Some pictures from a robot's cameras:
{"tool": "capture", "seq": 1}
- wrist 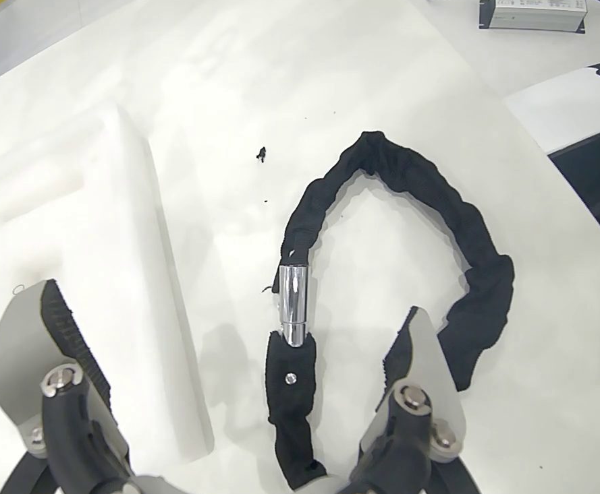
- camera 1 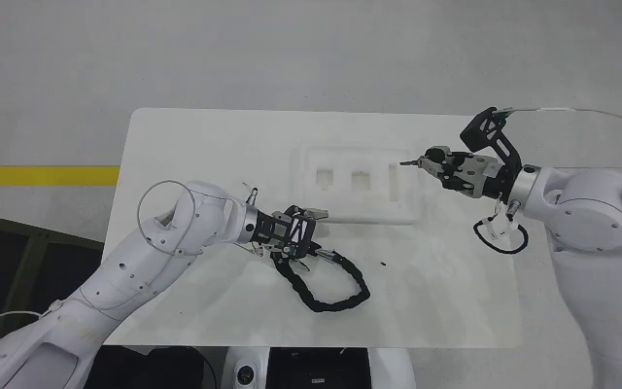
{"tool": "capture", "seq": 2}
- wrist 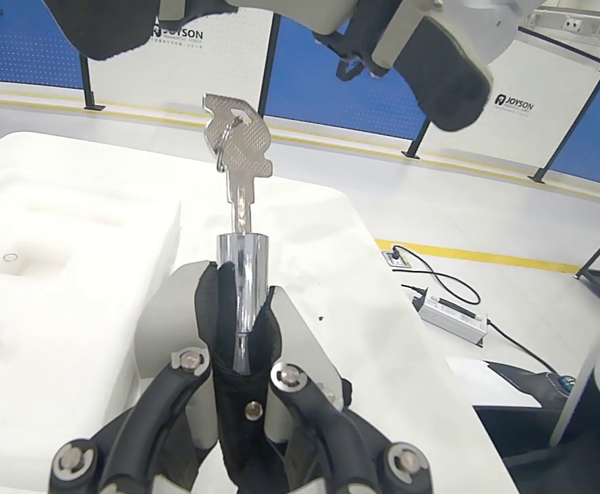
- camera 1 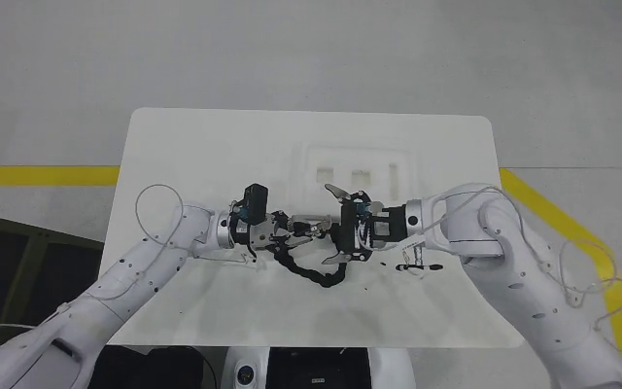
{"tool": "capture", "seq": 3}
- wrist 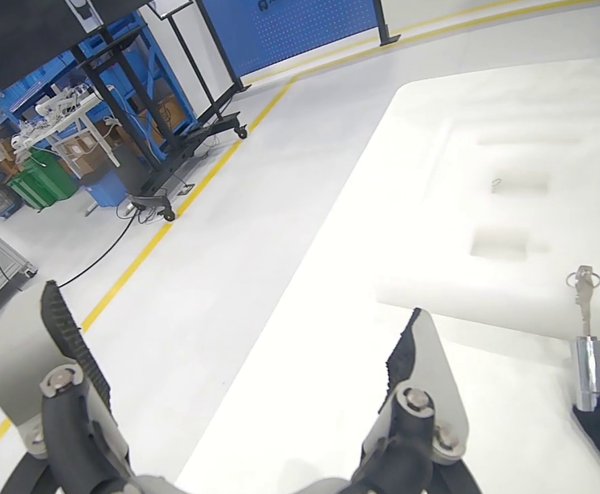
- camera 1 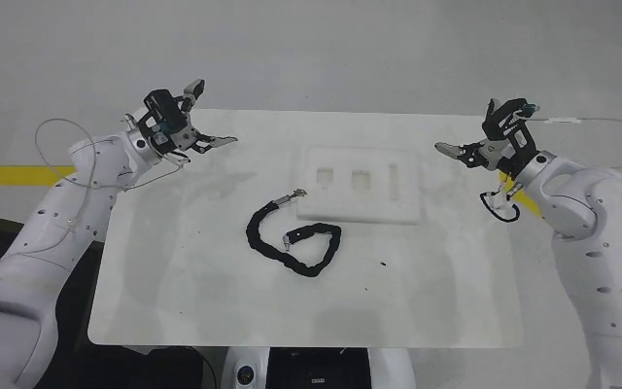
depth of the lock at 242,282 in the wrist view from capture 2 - 10.6cm
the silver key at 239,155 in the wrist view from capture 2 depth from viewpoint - 12.2cm
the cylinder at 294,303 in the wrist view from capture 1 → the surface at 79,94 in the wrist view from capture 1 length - 37.0cm
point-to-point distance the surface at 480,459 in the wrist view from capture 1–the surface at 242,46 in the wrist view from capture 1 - 40.0cm
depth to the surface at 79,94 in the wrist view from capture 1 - 35.8cm
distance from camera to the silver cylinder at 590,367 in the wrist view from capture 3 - 22.9cm
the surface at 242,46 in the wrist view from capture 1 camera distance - 34.9cm
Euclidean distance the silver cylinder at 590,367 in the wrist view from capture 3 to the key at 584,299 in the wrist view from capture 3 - 4.7cm
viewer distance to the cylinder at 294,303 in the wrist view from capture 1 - 19.2cm
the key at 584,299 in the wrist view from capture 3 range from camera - 24.5cm
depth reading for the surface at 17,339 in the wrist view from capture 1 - 7.2cm
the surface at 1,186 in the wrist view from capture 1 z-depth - 26.7cm
